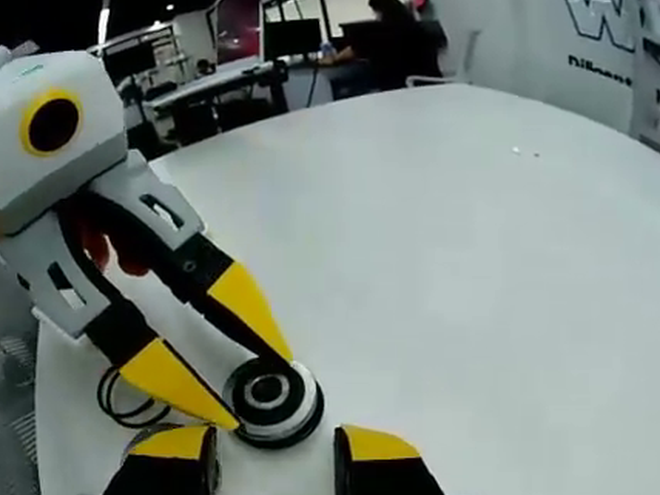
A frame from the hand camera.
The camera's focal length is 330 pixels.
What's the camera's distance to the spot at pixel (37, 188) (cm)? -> 8.9
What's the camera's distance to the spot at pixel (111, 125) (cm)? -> 10.9
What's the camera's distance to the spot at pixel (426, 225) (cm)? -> 25.8
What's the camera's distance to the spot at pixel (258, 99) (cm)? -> 220.8
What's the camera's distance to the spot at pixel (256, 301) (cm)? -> 13.6
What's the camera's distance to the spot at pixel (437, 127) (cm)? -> 50.6
